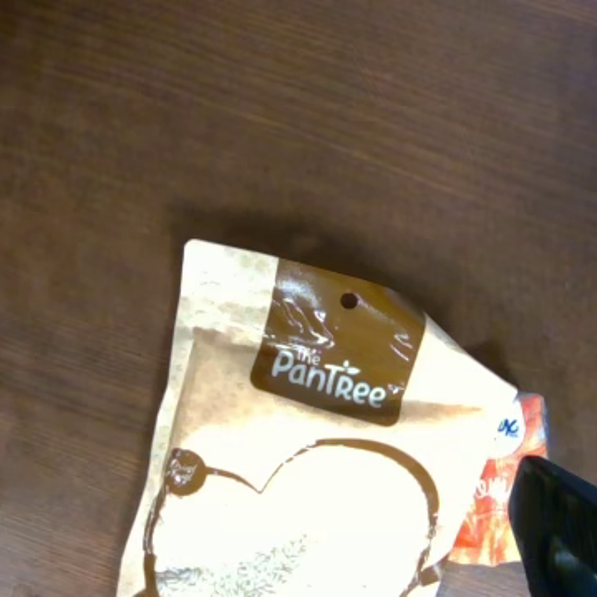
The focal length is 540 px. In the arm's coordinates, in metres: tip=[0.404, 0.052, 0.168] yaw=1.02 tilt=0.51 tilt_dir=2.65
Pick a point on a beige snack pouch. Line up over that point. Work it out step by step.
Beige snack pouch: pixel (330, 408)
Spot straight below the gripper: (257, 390)
Offset right in the picture ≈ 0.033 m
Offset up in the picture ≈ -0.008 m
Picture right, in the arm's axes = (cos(yaw), sin(yaw)) = (cos(1.02), sin(1.02)) = (0.523, 0.852)
Picture up, in the arm's axes = (-sin(yaw), cos(yaw)) = (-0.852, 0.523)
Move = offset right · picture right + offset up · picture up = 0.033 · (0.523, 0.852) + (-0.008) · (-0.852, 0.523) = (0.024, 0.024) m
Target = tip + move = (0.404, 0.052) + (0.024, 0.024) = (0.428, 0.076) m
Length of the move = √(0.024² + 0.024²) = 0.034 m
Lined up before the move (within 0.02 m)? 0.034 ≥ 0.02, so no
